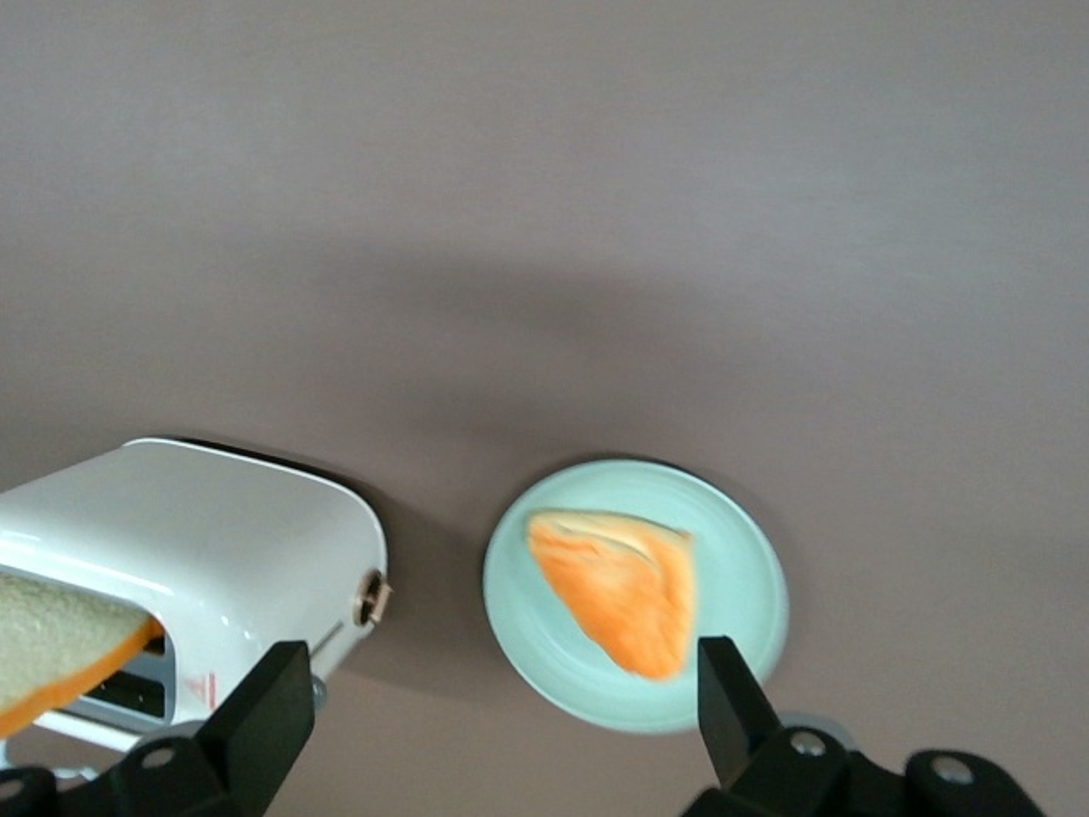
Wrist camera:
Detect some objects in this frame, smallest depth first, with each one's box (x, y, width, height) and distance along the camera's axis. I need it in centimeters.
- bread slice: [0, 572, 163, 167], 33.3 cm
- white toaster: [0, 437, 390, 314], 36.2 cm
- bread slice: [527, 511, 169, 170], 41.3 cm
- light green plate: [483, 460, 305, 274], 43.7 cm

